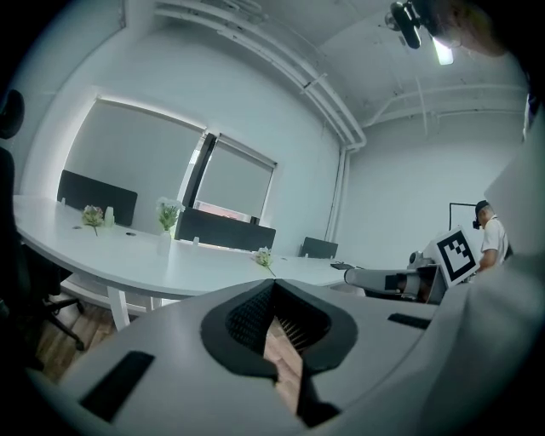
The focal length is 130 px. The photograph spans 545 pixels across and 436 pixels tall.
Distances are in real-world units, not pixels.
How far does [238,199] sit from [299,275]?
34.76 inches

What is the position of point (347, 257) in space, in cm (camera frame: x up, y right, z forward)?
(-60.6, 115.5, 172.7)

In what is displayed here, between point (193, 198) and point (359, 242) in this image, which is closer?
point (193, 198)

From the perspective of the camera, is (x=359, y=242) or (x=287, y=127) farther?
(x=359, y=242)

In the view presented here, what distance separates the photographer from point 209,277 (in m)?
0.488

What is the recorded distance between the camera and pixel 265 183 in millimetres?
1396

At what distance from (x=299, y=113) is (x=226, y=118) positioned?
3.270 feet

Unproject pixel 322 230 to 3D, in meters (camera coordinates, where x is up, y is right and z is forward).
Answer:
(-0.187, 0.740, 1.784)

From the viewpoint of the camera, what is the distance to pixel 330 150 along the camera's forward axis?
177.6 centimetres

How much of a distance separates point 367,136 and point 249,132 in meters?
2.151

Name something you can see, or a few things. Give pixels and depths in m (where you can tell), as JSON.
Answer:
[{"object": "person", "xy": [489, 238]}, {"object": "vase flowers", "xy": [168, 215], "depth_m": 0.517}]

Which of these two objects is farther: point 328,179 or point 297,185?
point 328,179

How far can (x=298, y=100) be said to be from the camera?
1348mm

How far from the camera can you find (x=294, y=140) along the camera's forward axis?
53.36 inches

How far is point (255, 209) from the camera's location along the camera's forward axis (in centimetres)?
136.1

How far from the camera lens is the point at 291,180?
54.23 inches

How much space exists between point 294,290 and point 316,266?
3.996 ft

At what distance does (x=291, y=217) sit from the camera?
4.661 ft
